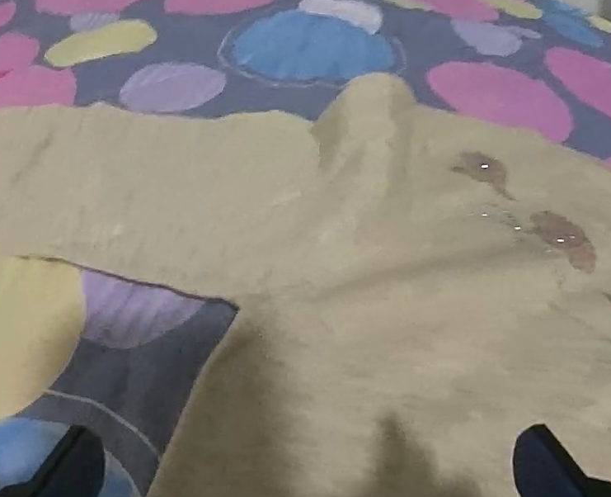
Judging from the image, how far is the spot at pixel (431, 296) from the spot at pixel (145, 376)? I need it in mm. 125 mm
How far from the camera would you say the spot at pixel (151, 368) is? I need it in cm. 18.2 cm
